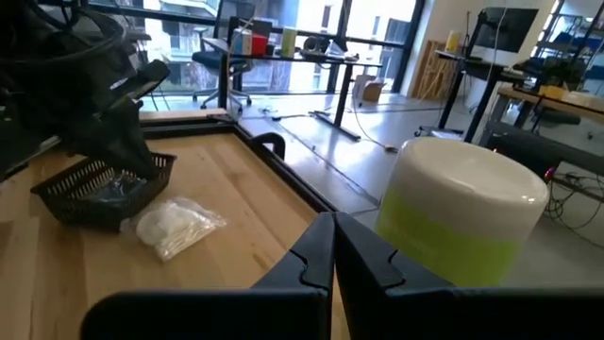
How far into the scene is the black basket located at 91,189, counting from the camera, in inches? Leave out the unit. 17.5
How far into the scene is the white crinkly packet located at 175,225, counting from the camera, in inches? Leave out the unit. 15.6
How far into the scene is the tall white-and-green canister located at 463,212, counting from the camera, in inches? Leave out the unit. 7.6
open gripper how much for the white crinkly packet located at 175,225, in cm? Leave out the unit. 9.6
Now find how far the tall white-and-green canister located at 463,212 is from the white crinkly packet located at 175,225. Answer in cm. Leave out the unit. 34.3
